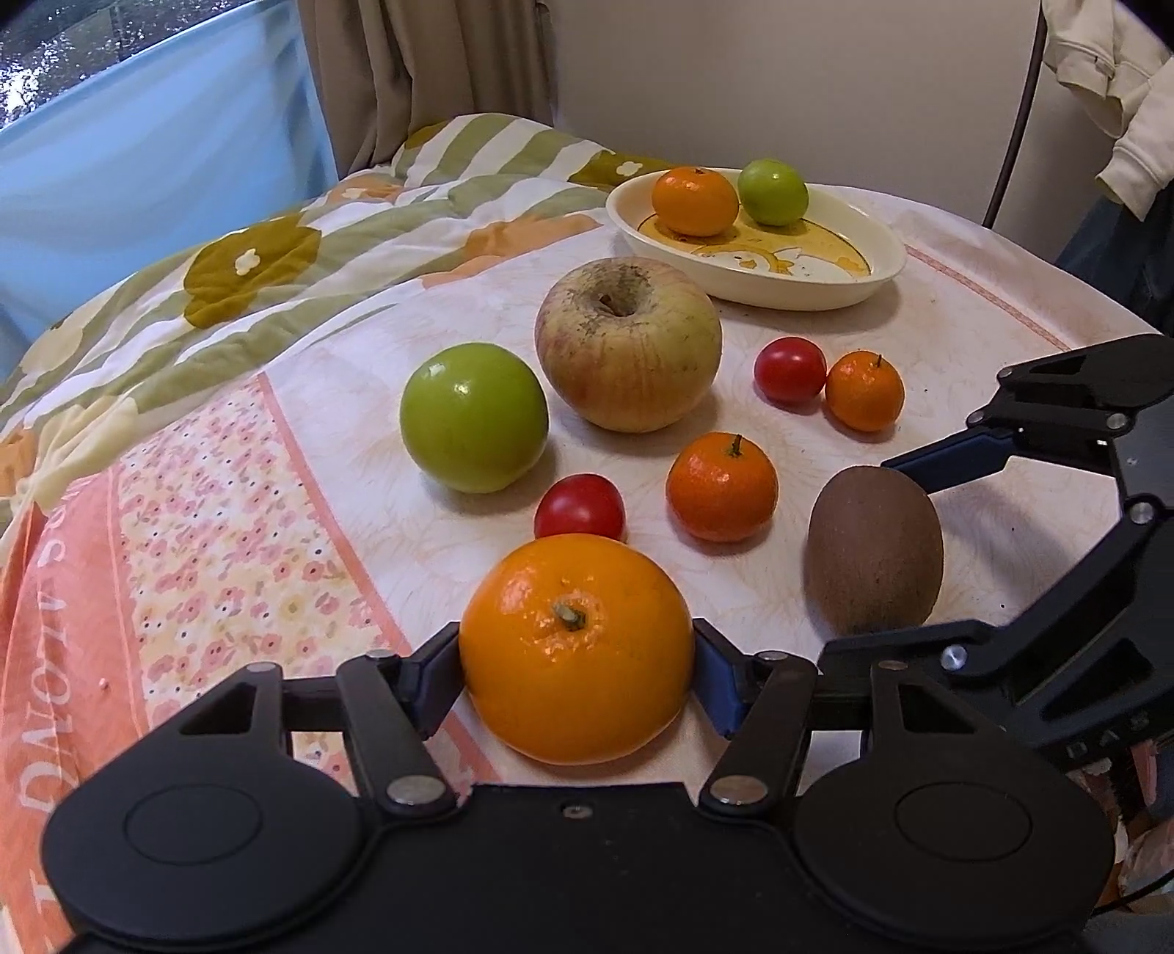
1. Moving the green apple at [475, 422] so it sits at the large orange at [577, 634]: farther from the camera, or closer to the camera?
Closer.
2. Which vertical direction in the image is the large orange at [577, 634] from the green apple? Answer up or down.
Down.
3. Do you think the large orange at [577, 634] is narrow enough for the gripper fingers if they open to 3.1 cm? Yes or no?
No.
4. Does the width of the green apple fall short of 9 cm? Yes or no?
Yes.
